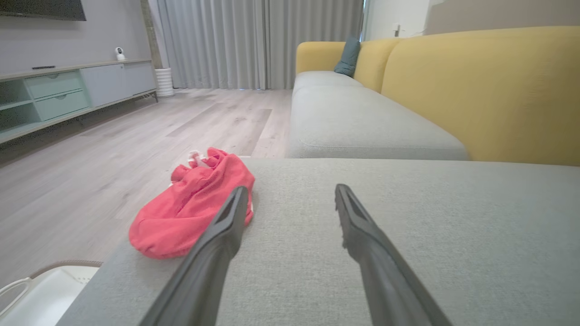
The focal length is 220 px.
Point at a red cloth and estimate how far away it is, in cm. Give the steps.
Position in the image: (174, 218)
Edges: (131, 242), (250, 173)
Apparent size = sqrt((250 - 131)^2 + (242 - 173)^2) = 138 px
True size ≈ 17.0 cm
Depth = focal length * true size / apparent size = 220 * 17.0 / 138 = 27.1 cm
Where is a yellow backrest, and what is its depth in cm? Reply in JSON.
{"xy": [488, 82], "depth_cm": 65.4}
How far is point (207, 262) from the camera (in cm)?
6.6
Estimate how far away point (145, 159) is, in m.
1.344
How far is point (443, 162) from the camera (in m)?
0.483
